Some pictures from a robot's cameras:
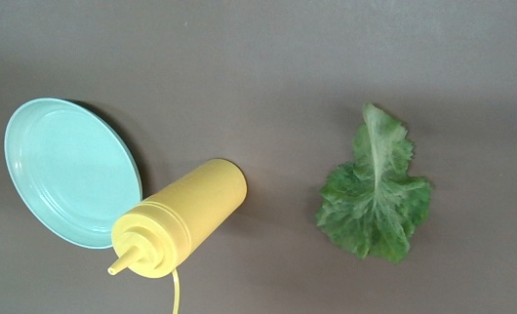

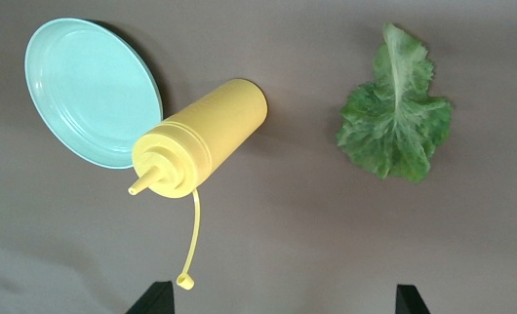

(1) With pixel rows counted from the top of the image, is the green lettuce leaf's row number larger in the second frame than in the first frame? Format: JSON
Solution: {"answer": "no"}
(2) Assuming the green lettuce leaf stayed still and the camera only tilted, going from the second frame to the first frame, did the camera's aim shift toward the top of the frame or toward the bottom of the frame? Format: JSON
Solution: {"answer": "toward the top of the frame"}
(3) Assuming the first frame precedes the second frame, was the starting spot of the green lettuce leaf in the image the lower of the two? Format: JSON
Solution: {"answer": "yes"}
